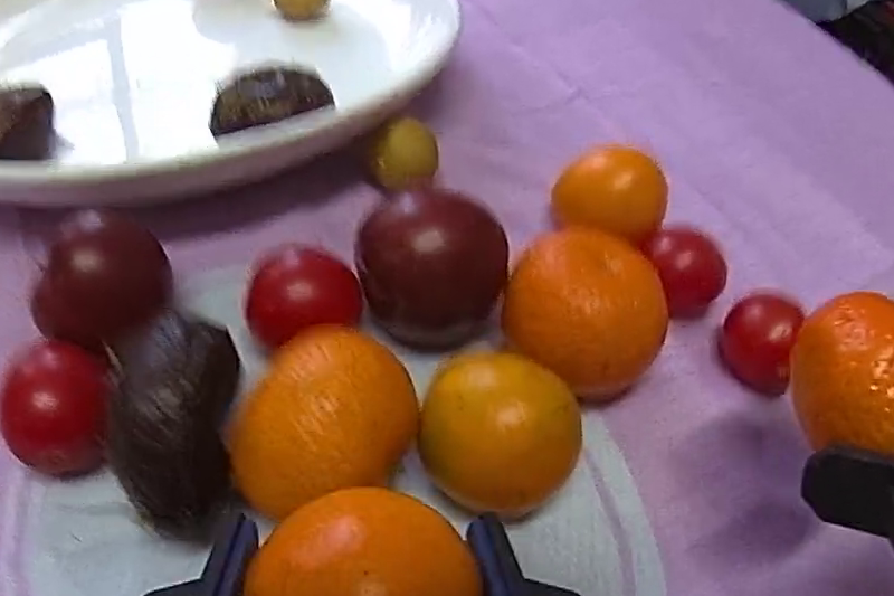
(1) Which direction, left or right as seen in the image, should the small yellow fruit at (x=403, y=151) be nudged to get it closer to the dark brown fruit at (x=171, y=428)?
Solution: left
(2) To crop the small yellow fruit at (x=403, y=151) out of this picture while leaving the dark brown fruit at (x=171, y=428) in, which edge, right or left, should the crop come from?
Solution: right
